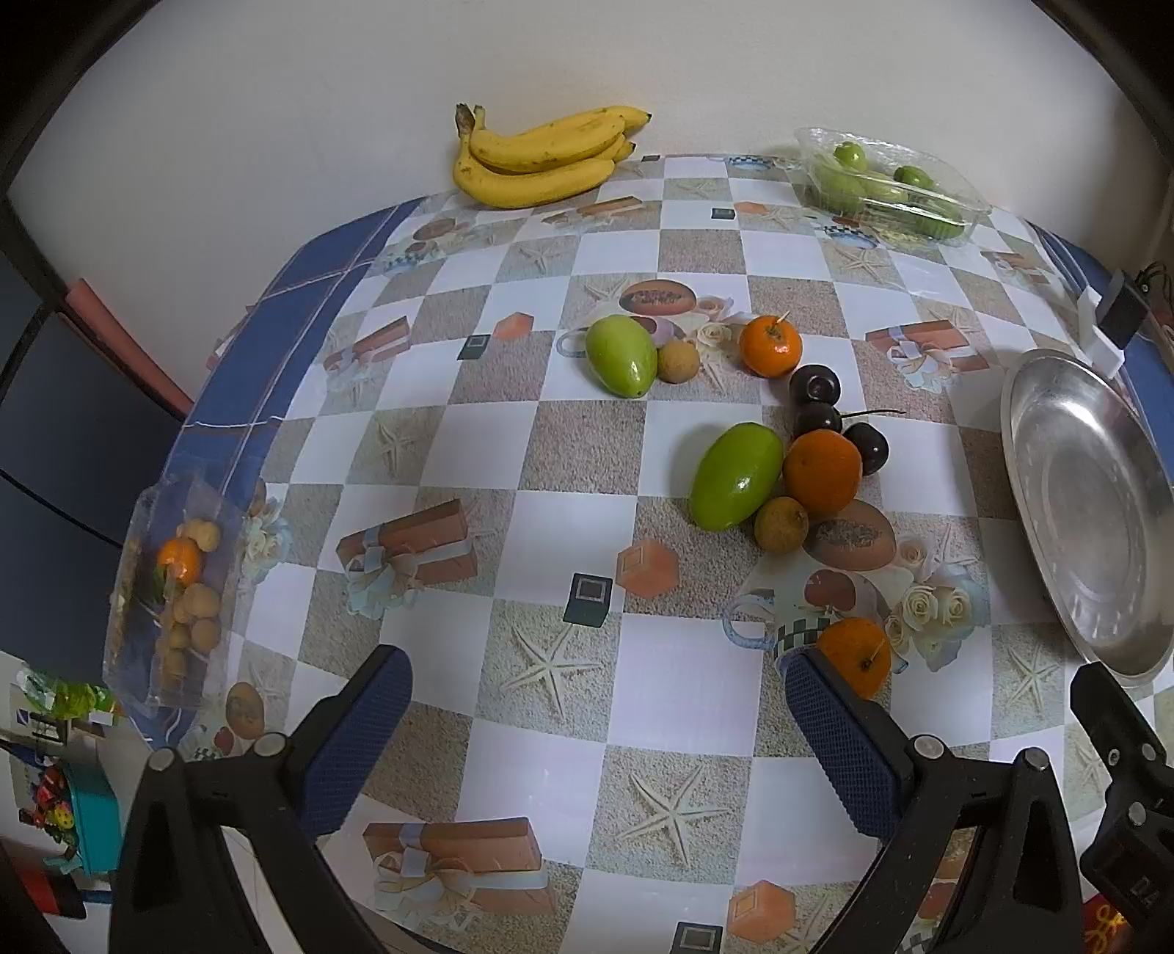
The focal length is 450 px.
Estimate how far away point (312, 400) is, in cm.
32.4
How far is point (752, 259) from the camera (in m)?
0.29
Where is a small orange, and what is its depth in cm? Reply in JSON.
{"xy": [772, 346], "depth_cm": 22.1}
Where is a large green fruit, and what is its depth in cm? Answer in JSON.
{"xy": [735, 478], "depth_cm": 19.3}
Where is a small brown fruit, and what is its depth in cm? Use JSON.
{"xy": [679, 362], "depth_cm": 23.8}
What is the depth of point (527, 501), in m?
0.24
